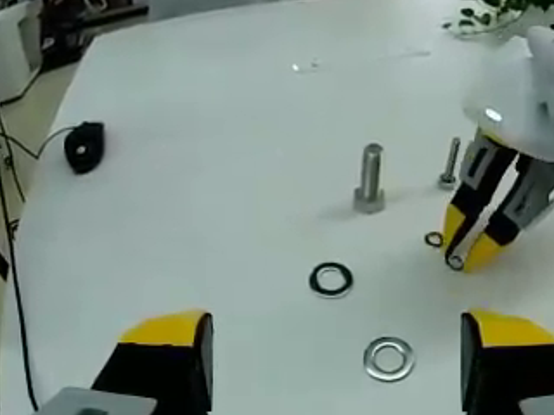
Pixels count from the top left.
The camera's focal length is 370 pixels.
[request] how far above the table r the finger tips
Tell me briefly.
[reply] The fingertips are 6 in off the table.
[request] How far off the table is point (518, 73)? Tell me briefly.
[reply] Relative to the table, the height of point (518, 73) is 7 in.
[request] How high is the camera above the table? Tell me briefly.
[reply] The camera is 10 in above the table.
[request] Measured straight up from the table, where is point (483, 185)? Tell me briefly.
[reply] Point (483, 185) is 3 in above the table.
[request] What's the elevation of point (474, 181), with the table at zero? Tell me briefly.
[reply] Measured up from the table, point (474, 181) is at 3 in.
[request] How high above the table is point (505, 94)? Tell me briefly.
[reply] Point (505, 94) is 7 in above the table.
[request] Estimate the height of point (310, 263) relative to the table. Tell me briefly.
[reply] Relative to the table, the height of point (310, 263) is 0 in.
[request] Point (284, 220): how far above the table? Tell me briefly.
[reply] Measured up from the table, point (284, 220) is at 0 in.
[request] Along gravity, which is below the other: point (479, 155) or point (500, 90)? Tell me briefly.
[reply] The one that's lower is point (479, 155).
